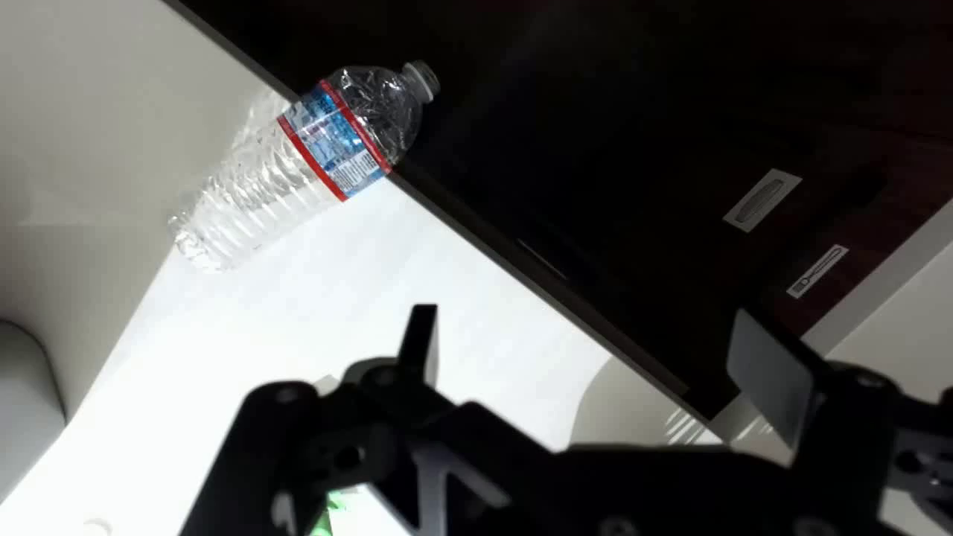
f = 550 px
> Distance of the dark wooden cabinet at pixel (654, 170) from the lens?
105.0 centimeters
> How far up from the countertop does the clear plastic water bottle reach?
5.9 centimeters
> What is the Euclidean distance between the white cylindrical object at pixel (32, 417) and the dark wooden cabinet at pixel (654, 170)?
97.4 centimeters
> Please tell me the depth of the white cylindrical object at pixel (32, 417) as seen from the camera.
39.9 centimeters
